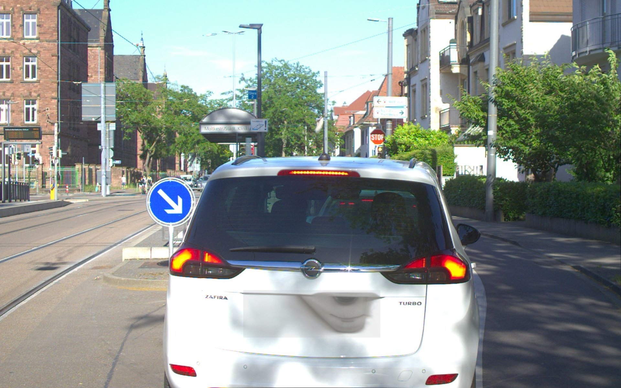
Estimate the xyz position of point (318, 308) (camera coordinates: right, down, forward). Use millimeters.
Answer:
(50, 622, 5860)

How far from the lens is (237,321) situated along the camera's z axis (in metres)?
5.90

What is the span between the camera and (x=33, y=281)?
1575 cm

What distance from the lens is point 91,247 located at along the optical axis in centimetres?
2288

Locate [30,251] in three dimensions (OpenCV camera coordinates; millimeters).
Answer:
(-5487, 1208, 21903)

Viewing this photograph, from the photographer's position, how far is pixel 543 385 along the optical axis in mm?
8426

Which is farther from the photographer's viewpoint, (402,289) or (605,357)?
(605,357)

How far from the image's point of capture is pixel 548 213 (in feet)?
97.0

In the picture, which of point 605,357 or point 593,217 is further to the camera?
point 593,217

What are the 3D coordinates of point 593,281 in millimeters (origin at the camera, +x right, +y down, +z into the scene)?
(4331, 1386, 16836)

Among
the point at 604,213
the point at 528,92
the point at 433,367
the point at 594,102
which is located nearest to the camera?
the point at 433,367

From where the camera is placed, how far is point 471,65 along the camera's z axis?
6363 cm

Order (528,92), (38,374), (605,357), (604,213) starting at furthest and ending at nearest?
(528,92) > (604,213) > (605,357) > (38,374)

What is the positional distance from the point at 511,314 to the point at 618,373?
3.59m

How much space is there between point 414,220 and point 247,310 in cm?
101

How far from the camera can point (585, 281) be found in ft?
54.8

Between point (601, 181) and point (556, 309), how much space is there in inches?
669

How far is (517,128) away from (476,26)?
3008 centimetres

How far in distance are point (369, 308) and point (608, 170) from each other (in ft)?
79.9

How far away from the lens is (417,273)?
578cm

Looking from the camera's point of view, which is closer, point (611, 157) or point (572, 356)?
point (572, 356)

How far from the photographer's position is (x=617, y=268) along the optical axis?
59.2 feet

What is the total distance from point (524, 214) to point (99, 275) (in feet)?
66.1
